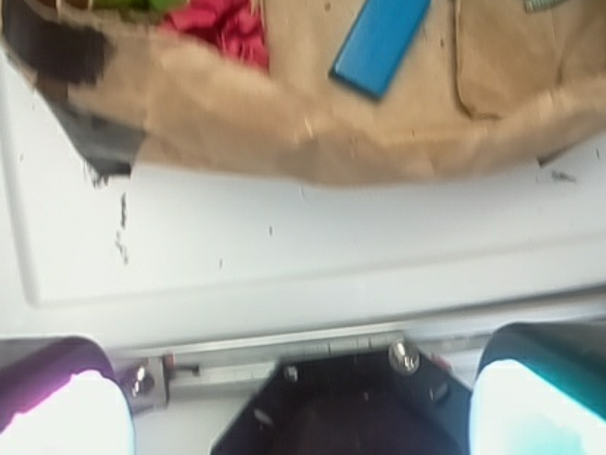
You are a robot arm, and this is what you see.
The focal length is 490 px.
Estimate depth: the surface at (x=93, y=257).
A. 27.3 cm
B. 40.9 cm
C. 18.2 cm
A. 27.3 cm
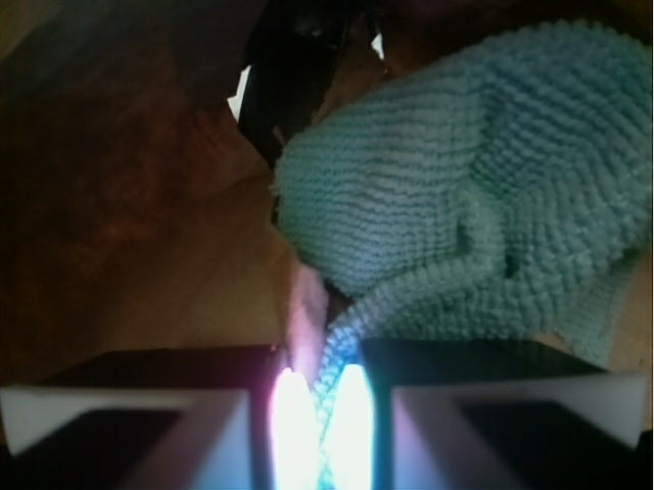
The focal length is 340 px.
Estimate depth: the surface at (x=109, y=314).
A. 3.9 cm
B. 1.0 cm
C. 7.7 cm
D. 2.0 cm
C. 7.7 cm
